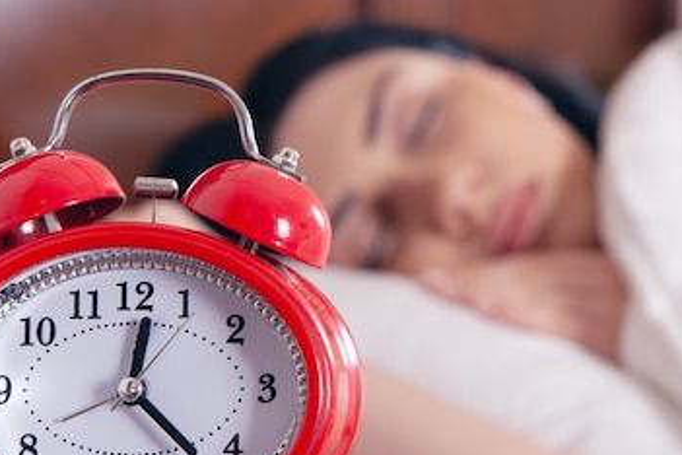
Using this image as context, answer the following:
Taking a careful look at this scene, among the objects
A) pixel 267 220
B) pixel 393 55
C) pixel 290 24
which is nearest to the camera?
pixel 267 220

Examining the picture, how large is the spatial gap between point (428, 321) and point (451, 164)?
0.67ft

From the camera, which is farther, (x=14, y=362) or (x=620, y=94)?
(x=620, y=94)

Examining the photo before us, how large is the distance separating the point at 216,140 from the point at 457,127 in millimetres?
253

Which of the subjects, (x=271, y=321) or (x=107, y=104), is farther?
(x=107, y=104)

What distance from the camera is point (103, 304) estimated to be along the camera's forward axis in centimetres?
48

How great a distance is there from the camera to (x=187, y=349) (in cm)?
48

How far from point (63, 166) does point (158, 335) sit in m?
0.08

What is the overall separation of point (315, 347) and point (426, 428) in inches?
15.5

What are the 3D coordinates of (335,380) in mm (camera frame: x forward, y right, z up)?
(460, -2, -59)

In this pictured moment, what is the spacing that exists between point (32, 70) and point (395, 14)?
70 cm

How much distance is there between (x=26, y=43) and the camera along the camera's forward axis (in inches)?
44.1

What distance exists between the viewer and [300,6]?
59.8 inches

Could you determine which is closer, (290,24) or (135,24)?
(135,24)

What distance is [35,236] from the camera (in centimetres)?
50

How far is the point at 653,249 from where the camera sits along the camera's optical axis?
1001 millimetres

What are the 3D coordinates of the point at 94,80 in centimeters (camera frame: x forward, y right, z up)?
(50, -10, 6)

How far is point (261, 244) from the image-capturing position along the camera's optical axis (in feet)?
1.55

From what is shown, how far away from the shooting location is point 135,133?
1.24m

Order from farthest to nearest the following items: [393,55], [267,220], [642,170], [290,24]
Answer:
[290,24] > [393,55] > [642,170] > [267,220]

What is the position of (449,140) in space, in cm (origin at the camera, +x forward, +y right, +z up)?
(118, 11, 8)

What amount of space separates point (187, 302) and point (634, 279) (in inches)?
23.3

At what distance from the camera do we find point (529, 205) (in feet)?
3.90
